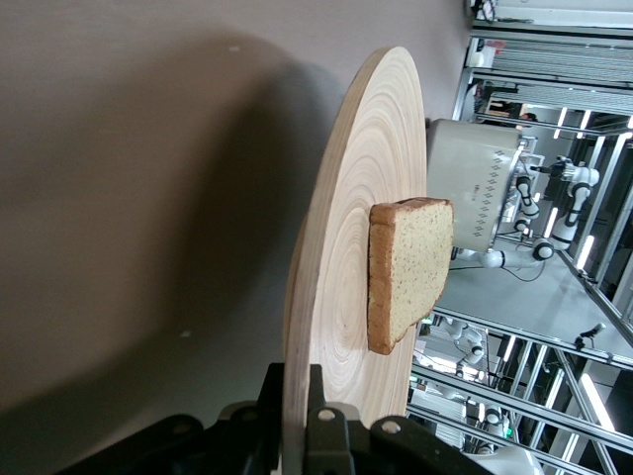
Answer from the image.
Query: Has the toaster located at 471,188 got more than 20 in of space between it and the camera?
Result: yes
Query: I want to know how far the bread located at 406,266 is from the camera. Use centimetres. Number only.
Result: 24.3
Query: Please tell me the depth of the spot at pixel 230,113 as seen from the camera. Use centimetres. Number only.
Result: 17.4
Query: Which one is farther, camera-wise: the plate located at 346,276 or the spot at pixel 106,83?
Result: plate located at 346,276
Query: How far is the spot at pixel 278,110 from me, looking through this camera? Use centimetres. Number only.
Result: 21.4
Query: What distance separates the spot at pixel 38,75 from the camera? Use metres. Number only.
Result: 0.098
